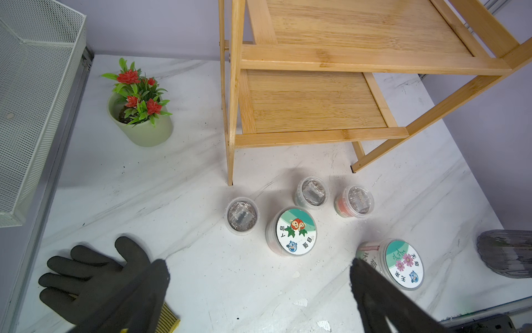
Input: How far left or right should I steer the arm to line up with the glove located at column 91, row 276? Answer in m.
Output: Left by 0.294m.
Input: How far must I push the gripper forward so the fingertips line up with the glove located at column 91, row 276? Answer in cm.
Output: Roughly 14.3cm.
